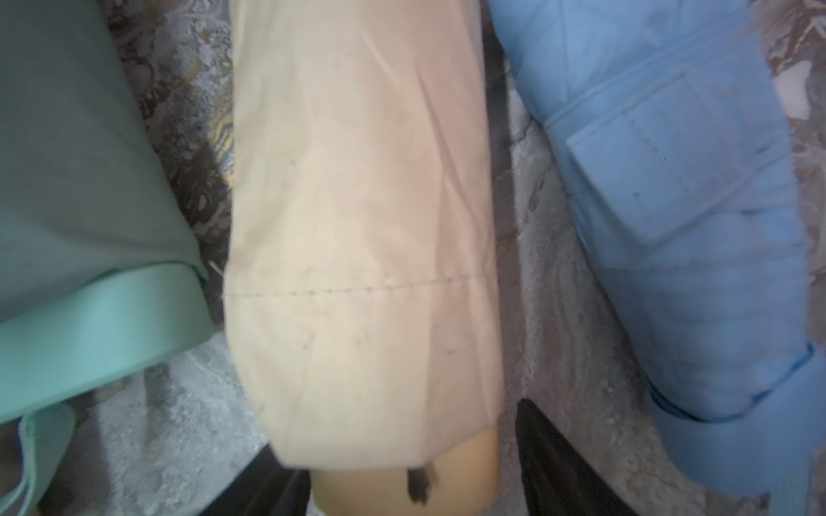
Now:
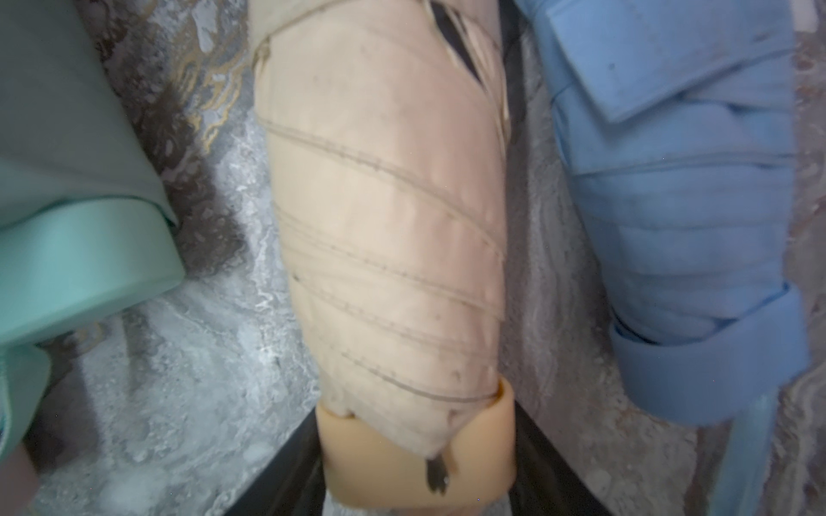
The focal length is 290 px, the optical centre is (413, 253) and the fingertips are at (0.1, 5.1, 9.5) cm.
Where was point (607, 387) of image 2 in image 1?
[618, 448]
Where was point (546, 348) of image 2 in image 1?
[559, 408]
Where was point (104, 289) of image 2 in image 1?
[142, 357]
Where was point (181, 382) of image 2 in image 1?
[198, 434]
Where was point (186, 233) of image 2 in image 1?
[213, 286]
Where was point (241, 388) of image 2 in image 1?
[258, 441]
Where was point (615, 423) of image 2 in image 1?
[626, 484]
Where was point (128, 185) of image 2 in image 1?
[169, 250]
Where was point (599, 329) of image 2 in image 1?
[611, 390]
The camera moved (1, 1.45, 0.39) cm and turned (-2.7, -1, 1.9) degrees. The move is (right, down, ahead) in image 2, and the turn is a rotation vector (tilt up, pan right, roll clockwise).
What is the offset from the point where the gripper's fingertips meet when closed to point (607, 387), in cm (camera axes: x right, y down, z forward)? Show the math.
Match in image 1: (618, 448)
Lens distortion: small, but non-square pixels can throw off triangulation
Depth by eye: about 10.8 cm
Right of the camera: about 7.3 cm
Down from the camera: about 4.7 cm
From the fingertips = (right, down, depth) - fingertips = (7.3, 4.7, 10.8) - (0.1, 5.1, 9.5) = (7.2, -0.4, 1.3) cm
Between the fingers? no
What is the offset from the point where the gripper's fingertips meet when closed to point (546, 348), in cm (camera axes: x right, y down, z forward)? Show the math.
Match in image 1: (559, 408)
Lens distortion: small, but non-square pixels can throw off triangulation
Depth by eye: about 10.6 cm
Right of the camera: about 4.9 cm
Down from the camera: about 3.3 cm
From the fingertips = (right, down, depth) - fingertips = (4.9, 3.3, 10.6) - (0.1, 5.1, 9.5) = (4.8, -1.8, 1.1) cm
Between the fingers? no
